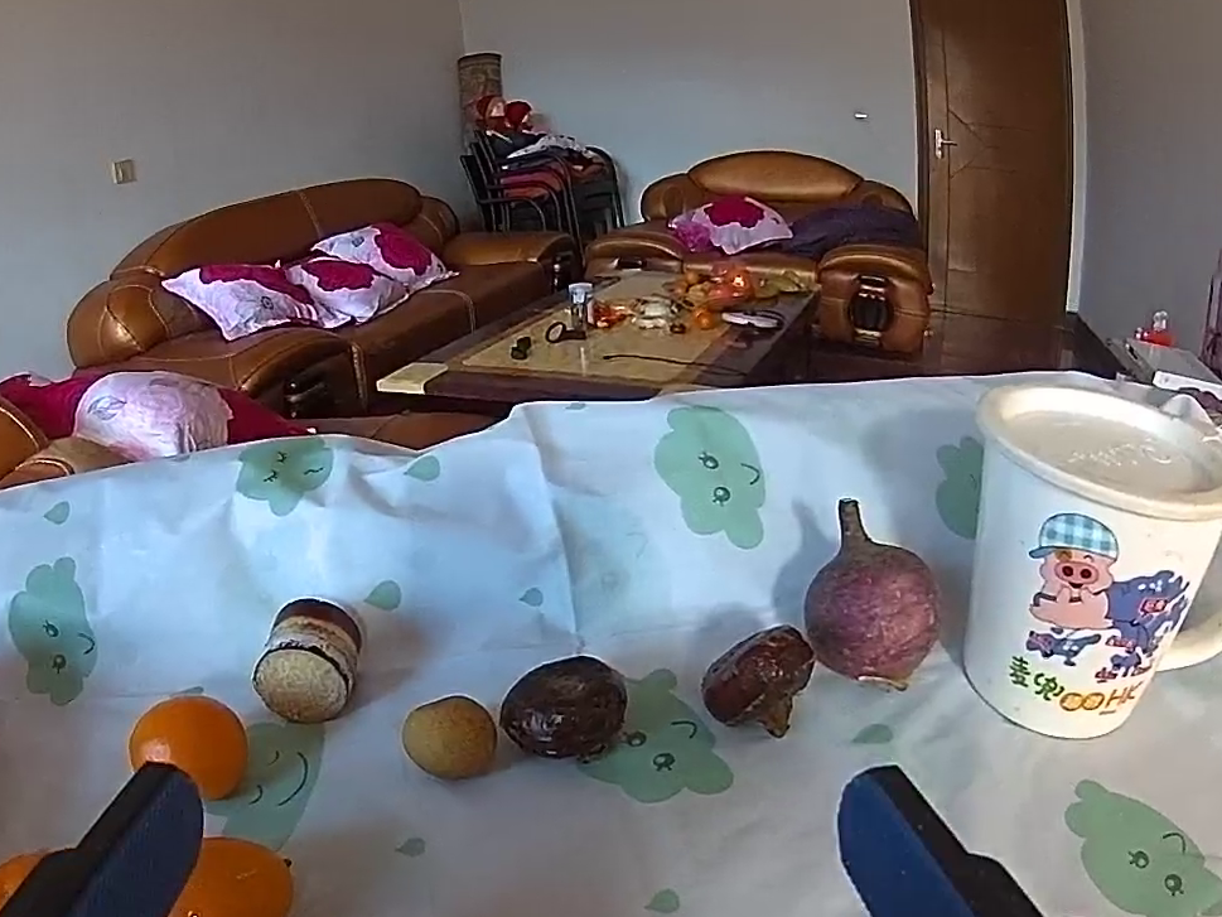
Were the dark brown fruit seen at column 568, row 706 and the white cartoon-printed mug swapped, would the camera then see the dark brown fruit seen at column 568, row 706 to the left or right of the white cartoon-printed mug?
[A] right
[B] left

[A]

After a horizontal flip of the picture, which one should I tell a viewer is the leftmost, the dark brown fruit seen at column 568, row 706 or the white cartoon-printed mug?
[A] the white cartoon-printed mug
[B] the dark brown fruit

[A]

